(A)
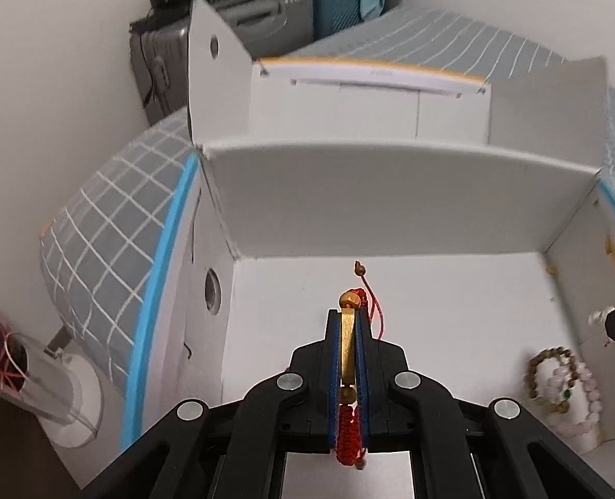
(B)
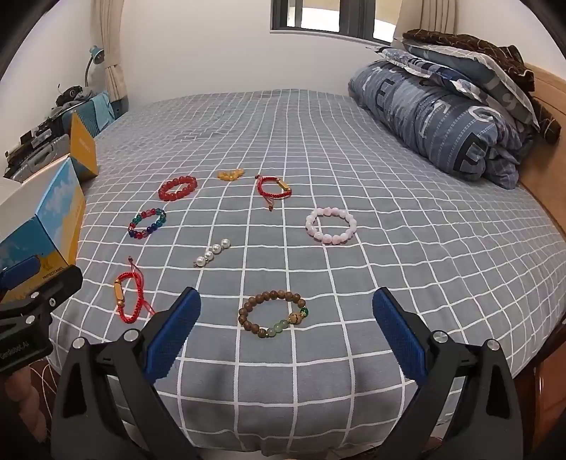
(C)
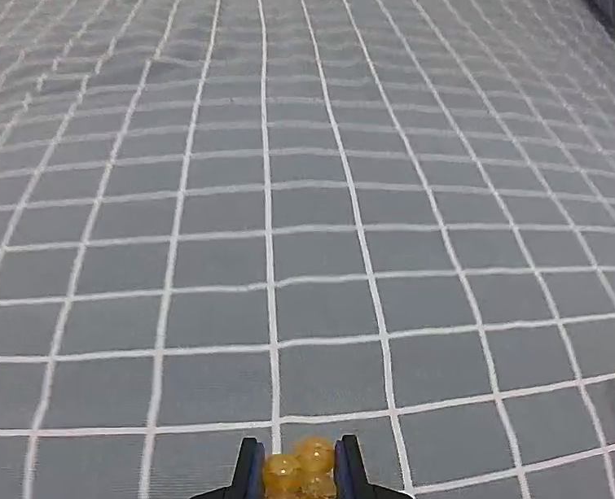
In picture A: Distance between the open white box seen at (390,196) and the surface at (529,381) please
192 millimeters
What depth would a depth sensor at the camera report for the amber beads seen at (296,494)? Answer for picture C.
101 millimeters
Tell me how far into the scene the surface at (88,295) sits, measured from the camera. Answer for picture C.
224 millimeters
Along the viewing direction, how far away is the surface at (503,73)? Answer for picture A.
625 millimeters
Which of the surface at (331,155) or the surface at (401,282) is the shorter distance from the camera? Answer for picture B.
the surface at (401,282)
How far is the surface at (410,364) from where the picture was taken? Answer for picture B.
63 millimeters
